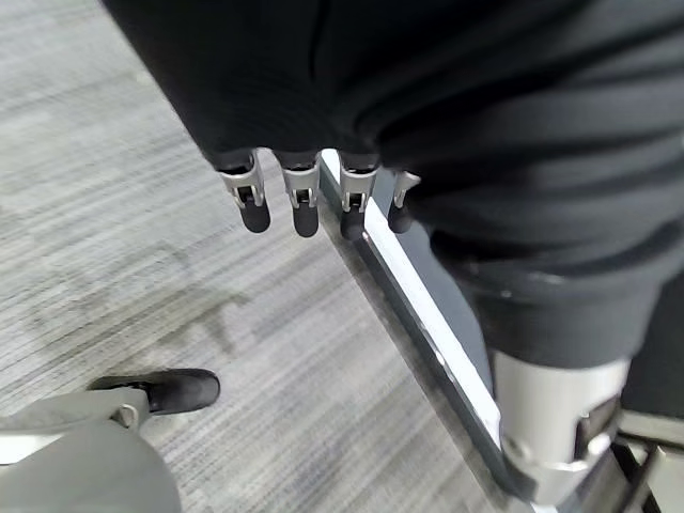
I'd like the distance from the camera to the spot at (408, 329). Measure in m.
Close to 0.691 meters.
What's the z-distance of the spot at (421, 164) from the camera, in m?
Somewhere near 0.063 meters.
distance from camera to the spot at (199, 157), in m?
The spot at (199, 157) sits about 0.590 meters away.
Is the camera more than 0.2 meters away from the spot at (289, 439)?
Yes
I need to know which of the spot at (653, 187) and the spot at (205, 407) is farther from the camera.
the spot at (205, 407)
